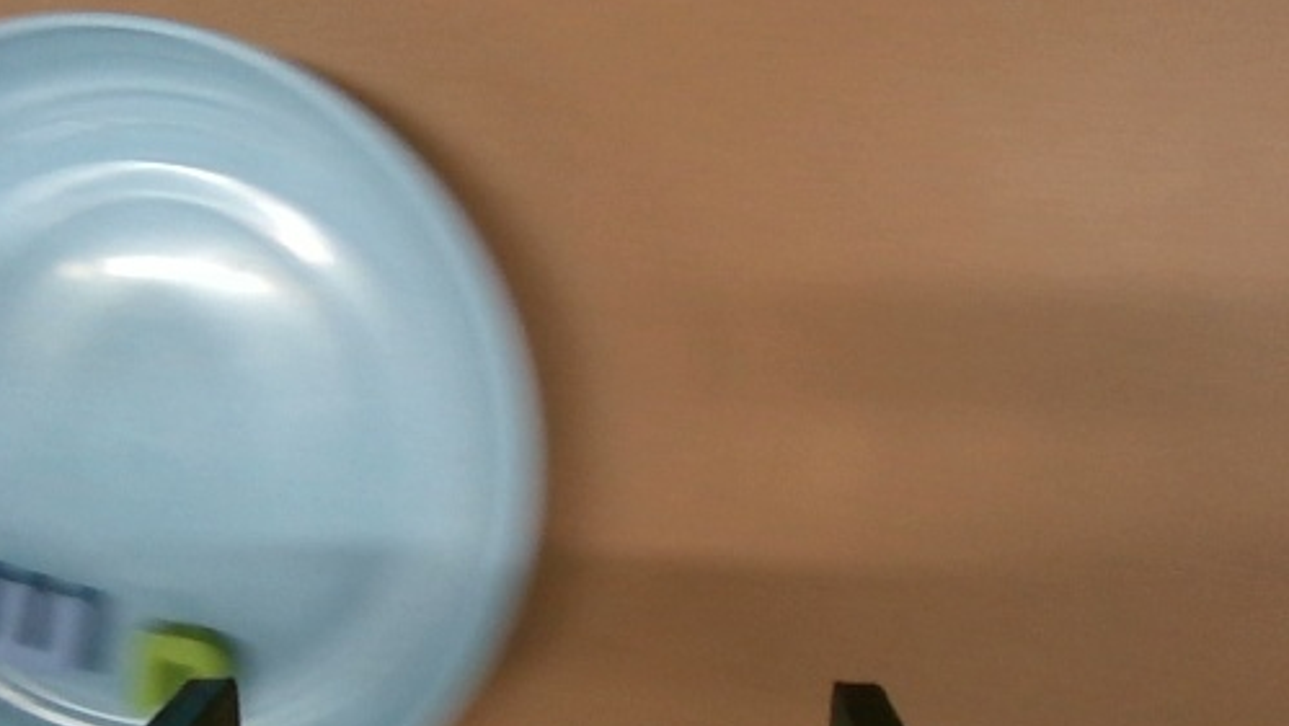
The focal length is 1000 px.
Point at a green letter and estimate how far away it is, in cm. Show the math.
Pixel: (176, 654)
Edge pixels: (132, 679), (221, 639)
Span in pixels = √((221 - 132)² + (679 - 639)²) = 98 px
Actual span ≈ 2.5 cm
Distance from the camera = focal length · actual span / span in pixels = 1000 · 2.5 / 98 = 25.5 cm
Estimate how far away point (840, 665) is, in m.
0.259
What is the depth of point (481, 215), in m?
0.248
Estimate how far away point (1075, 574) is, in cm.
25.4
